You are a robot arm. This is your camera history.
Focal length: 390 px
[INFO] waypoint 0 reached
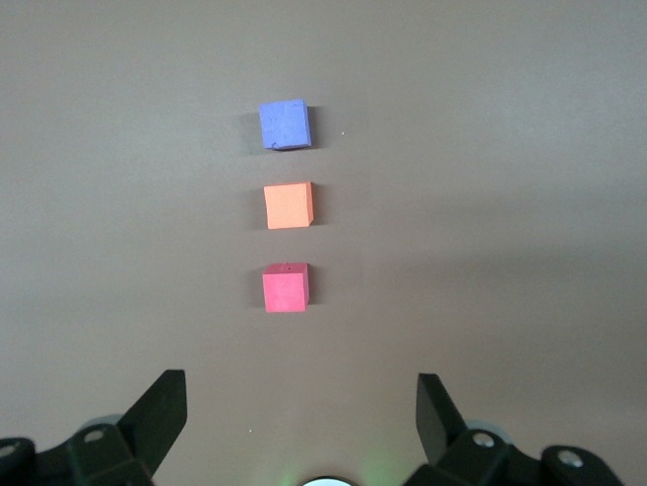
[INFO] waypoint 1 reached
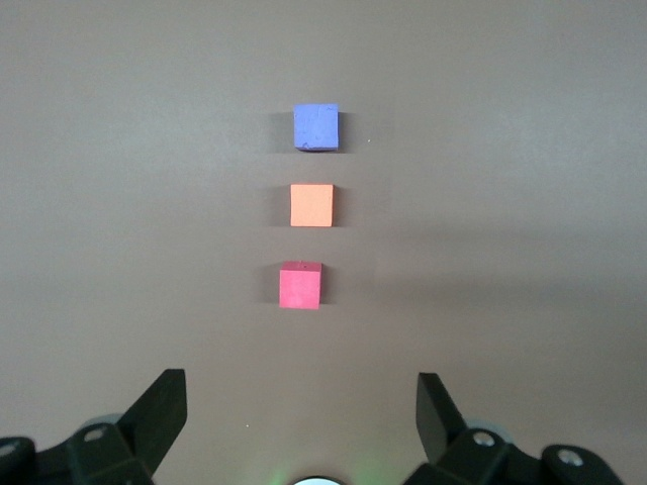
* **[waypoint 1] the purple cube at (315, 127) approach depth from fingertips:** 16 inches.
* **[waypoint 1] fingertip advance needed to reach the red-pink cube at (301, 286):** 17 inches.
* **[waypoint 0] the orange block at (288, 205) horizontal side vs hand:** Left.
